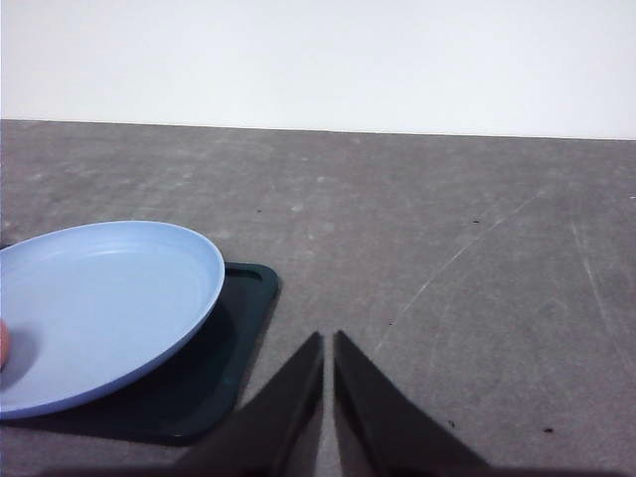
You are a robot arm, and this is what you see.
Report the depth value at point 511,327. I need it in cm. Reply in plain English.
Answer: In this image, the depth of point 511,327 is roughly 32.2 cm.
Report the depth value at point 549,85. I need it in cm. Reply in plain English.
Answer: In this image, the depth of point 549,85 is roughly 65.4 cm.
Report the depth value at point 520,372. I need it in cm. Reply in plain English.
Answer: In this image, the depth of point 520,372 is roughly 28.6 cm.
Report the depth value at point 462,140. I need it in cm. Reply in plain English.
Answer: In this image, the depth of point 462,140 is roughly 68.5 cm.
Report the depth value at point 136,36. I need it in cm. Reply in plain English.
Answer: In this image, the depth of point 136,36 is roughly 67.8 cm.
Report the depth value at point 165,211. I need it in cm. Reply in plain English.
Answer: In this image, the depth of point 165,211 is roughly 47.6 cm.
